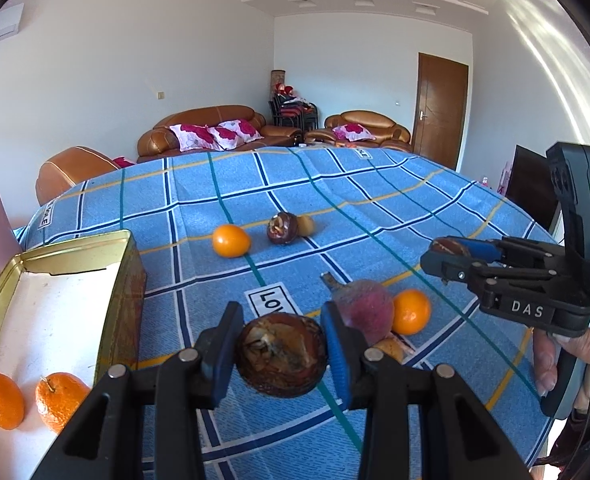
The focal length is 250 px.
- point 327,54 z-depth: 3.37 m.
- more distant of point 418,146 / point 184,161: Point 418,146.
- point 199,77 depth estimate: 2.53 m.
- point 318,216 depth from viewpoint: 0.35 m.
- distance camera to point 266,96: 3.87 m.
